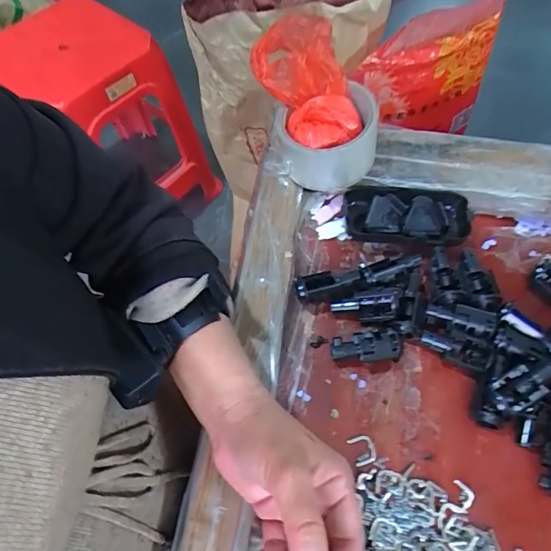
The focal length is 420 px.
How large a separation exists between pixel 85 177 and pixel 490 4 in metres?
0.616

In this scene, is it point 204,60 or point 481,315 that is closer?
point 481,315

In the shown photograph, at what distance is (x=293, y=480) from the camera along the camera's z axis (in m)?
0.221

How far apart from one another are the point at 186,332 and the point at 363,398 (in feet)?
0.478

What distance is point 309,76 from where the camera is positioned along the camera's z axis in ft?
1.162

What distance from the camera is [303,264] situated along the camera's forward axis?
1.238 feet

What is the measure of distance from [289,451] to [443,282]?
208mm

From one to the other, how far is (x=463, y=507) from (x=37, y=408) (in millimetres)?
276

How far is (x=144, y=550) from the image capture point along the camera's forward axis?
27.2cm

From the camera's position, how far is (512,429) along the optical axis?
310 mm

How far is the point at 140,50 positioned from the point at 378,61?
1.795 feet

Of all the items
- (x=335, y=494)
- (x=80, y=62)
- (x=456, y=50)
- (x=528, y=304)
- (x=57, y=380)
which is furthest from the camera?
(x=80, y=62)

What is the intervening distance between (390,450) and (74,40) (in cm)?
106.7

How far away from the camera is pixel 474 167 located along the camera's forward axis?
1.272 feet

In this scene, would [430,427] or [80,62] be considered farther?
[80,62]

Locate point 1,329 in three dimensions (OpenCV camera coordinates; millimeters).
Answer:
(-104, 21, 161)

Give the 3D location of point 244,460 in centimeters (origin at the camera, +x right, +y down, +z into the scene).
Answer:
(-1.8, 10.8, 24.6)

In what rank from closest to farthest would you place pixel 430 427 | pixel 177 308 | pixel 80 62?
pixel 177 308, pixel 430 427, pixel 80 62

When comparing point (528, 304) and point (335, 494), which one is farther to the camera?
point (528, 304)

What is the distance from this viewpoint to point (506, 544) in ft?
0.927

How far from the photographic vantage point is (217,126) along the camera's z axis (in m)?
0.904

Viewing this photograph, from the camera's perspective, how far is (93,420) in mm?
213

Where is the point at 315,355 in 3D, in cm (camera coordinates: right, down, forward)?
(3.2, 6.5, 34.1)
